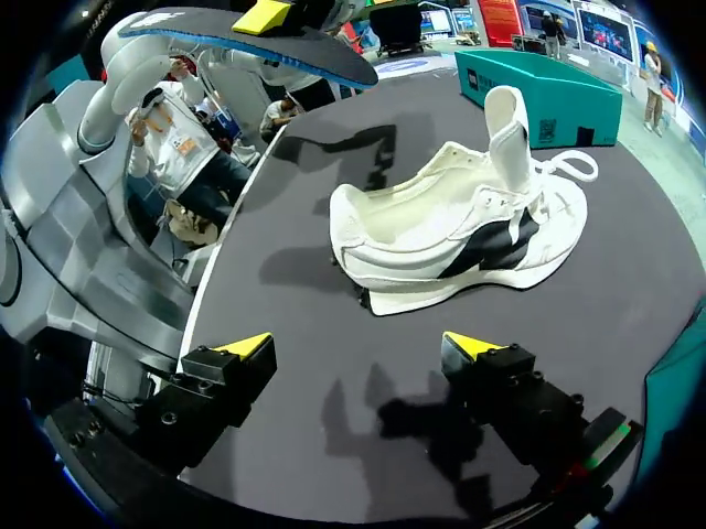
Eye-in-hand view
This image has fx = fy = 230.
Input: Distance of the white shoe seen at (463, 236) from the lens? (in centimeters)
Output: The scene depth at the white shoe seen at (463, 236) is 14.9 centimetres.
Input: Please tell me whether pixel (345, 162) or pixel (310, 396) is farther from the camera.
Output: Of pixel (345, 162) and pixel (310, 396), the one sitting further away is pixel (345, 162).
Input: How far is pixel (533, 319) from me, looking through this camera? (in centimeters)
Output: The camera sees pixel (533, 319) at a depth of 17.1 centimetres.
